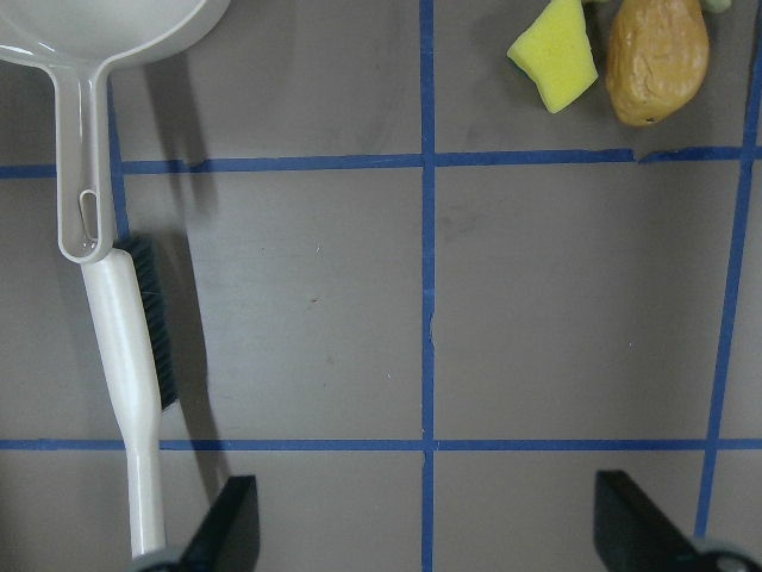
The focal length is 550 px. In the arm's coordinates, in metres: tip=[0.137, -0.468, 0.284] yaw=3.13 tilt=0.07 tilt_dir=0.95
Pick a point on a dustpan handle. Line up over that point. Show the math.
Dustpan handle: at (86, 201)
Spot straight below the gripper: (414, 302)
Error right in the image ≈ -0.213 m
Error up in the image ≈ 0.086 m
Image right, in the arm's axes = (cos(yaw), sin(yaw)) = (cos(3.13), sin(3.13)) = (-1.000, 0.012)
Image up, in the arm's axes = (-sin(yaw), cos(yaw)) = (-0.012, -1.000)
Move = error right × image right + error up × image up = -0.213 × (-1.000, 0.012) + 0.086 × (-0.012, -1.000) = (0.212, -0.089) m
New position = tip + move = (0.137, -0.468) + (0.212, -0.089) = (0.349, -0.557) m
Distance to move = √(0.212² + (-0.089)²) = 0.230 m
Lined up before moving (within 0.02 m)? 0.230 ≥ 0.02, so no
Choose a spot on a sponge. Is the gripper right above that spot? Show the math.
Sponge: at (554, 54)
Spot straight below the gripper: (414, 302)
Error right in the image ≈ 0.095 m
Error up in the image ≈ 0.176 m
Image right, in the arm's axes = (cos(yaw), sin(yaw)) = (cos(3.13), sin(3.13)) = (-1.000, 0.012)
Image up, in the arm's axes = (-sin(yaw), cos(yaw)) = (-0.012, -1.000)
Move = error right × image right + error up × image up = 0.095 × (-1.000, 0.012) + 0.176 × (-0.012, -1.000) = (-0.097, -0.175) m
New position = tip + move = (0.137, -0.468) + (-0.097, -0.175) = (0.040, -0.643) m
Distance to move = √((-0.097)² + (-0.175)²) = 0.200 m
Lined up (within 0.02 m)? 0.200 ≥ 0.02, so no
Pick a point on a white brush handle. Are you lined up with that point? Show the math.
White brush handle: at (110, 277)
Spot straight below the gripper: (414, 302)
Error right in the image ≈ -0.214 m
Error up in the image ≈ 0.034 m
Image right, in the arm's axes = (cos(yaw), sin(yaw)) = (cos(3.13), sin(3.13)) = (-1.000, 0.012)
Image up, in the arm's axes = (-sin(yaw), cos(yaw)) = (-0.012, -1.000)
Move = error right × image right + error up × image up = -0.214 × (-1.000, 0.012) + 0.034 × (-0.012, -1.000) = (0.214, -0.037) m
New position = tip + move = (0.137, -0.468) + (0.214, -0.037) = (0.351, -0.505) m
Distance to move = √(0.214² + (-0.037)²) = 0.217 m
Lined up (within 0.02 m)? 0.217 ≥ 0.02, so no
